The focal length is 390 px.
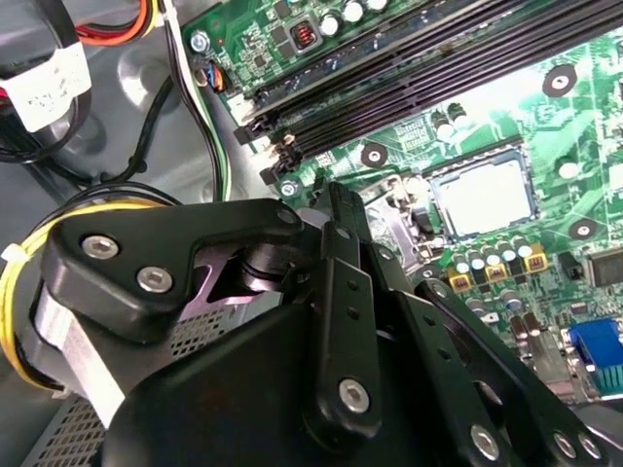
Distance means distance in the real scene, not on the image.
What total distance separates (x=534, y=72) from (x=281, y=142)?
10.1 centimetres

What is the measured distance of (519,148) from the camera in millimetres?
159

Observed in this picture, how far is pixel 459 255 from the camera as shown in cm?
19.6

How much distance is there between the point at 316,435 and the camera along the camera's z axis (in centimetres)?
6.2

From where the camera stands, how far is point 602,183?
0.167 metres

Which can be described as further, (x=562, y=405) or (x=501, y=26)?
(x=501, y=26)

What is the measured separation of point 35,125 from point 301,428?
0.091 metres

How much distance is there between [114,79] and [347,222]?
13.0cm

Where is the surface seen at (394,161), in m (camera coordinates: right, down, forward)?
(0.038, -0.031, 0.173)

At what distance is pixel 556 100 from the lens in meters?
0.149

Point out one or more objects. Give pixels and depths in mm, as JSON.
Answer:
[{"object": "black linkage", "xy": [331, 322], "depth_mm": 79}, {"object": "pale silver square", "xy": [484, 197], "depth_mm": 171}]

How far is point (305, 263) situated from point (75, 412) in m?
0.118

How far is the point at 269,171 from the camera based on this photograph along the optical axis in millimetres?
161

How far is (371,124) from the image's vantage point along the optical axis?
0.523 feet

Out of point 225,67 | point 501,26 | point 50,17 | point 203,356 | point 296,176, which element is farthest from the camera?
point 296,176

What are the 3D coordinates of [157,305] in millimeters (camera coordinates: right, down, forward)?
(-28, 14, 70)

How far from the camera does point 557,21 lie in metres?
0.131
